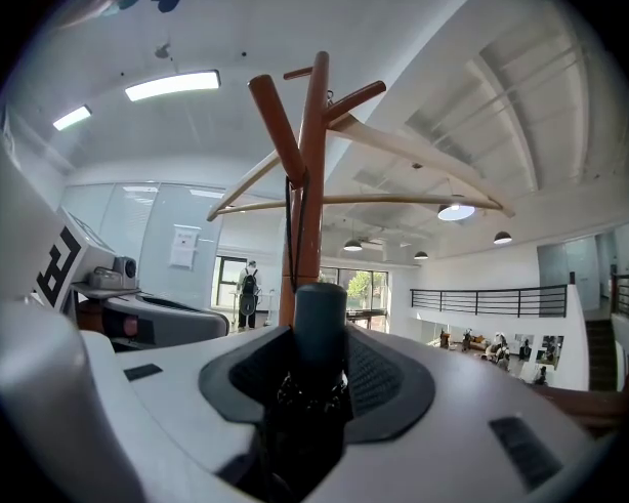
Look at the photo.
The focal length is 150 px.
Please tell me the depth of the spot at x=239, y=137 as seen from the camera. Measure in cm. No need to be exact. 197cm
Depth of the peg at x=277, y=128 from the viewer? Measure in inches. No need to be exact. 4in
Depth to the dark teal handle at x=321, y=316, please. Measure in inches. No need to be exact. 4in
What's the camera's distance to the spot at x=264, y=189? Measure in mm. 2201mm
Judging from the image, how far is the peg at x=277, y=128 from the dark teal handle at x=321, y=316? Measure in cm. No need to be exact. 13cm
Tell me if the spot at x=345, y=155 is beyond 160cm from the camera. no
